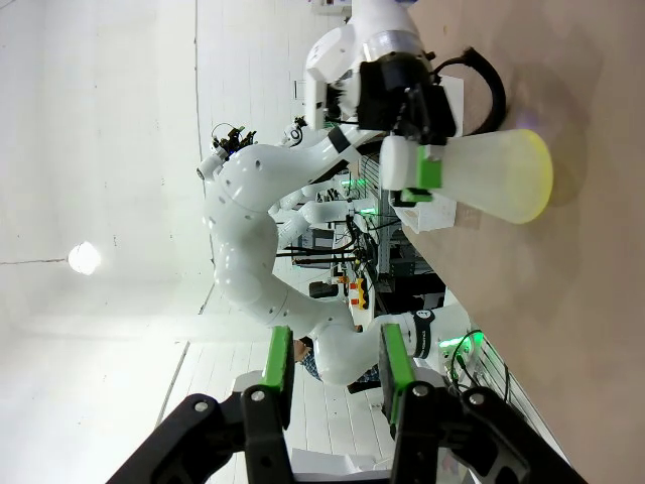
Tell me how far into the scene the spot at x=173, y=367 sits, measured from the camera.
I'd estimate 350.8 cm.

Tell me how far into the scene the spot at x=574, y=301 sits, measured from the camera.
I'd estimate 32.4 cm.

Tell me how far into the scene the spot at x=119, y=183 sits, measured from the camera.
I'd estimate 405.4 cm.

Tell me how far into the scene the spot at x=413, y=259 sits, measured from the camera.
I'd estimate 216.0 cm.

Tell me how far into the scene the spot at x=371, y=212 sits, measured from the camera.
I'd estimate 198.7 cm.

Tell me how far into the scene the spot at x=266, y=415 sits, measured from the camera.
I'd estimate 9.4 cm.

